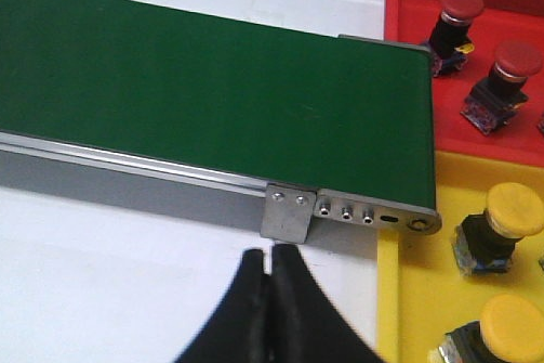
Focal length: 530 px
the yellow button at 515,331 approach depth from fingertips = 137 mm
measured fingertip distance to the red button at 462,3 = 411 mm
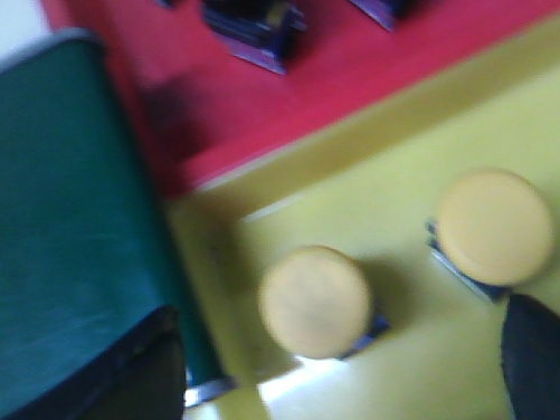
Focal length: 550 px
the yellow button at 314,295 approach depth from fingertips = 66 mm
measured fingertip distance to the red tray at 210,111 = 204 mm
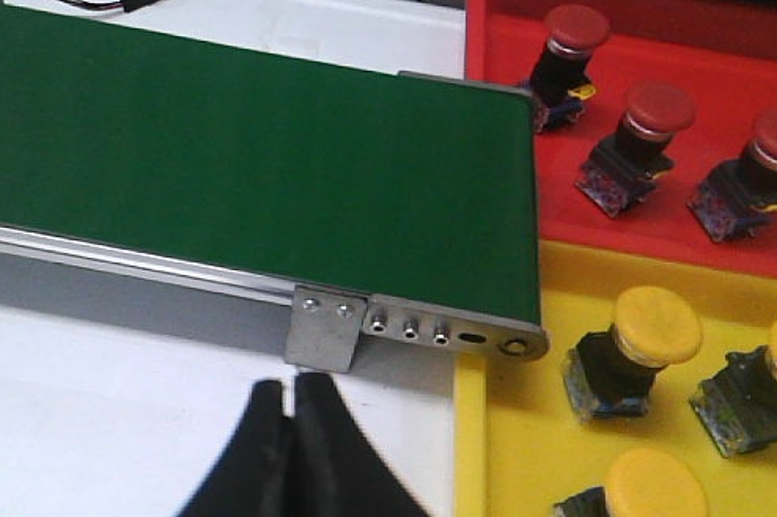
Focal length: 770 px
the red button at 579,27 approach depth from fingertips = 376 mm
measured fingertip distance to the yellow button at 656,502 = 227 mm
